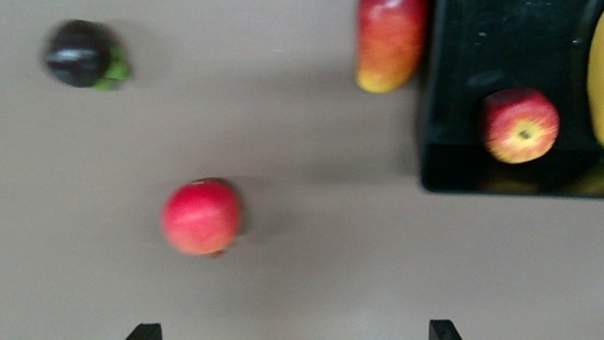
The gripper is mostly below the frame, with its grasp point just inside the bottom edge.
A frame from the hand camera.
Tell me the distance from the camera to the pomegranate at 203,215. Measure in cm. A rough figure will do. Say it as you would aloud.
Forty-six centimetres.
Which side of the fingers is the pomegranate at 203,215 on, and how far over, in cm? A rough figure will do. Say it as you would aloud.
Twelve centimetres left.
